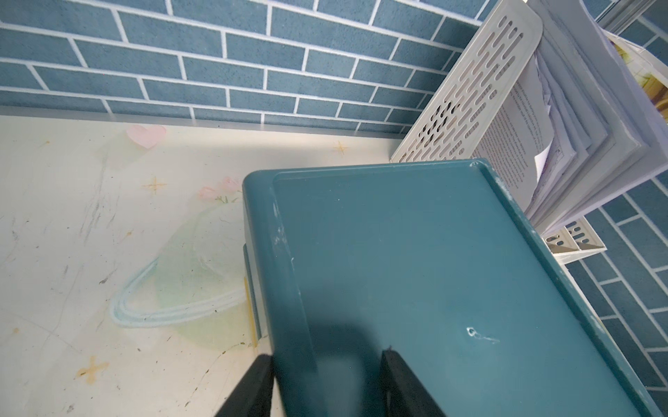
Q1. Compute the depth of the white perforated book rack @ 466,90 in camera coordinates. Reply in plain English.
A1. I'd say 33.1 cm.

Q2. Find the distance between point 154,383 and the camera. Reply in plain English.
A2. Close to 24.6 cm.

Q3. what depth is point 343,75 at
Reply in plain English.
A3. I'd say 42.3 cm.

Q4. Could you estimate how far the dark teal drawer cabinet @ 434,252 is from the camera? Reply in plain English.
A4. Maybe 13.2 cm.

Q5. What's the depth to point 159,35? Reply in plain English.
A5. 32.3 cm or so.

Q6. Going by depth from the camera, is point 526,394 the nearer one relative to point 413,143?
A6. yes

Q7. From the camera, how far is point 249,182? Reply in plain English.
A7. Depth: 12.7 cm.

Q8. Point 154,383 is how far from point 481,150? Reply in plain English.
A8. Roughly 47.7 cm.

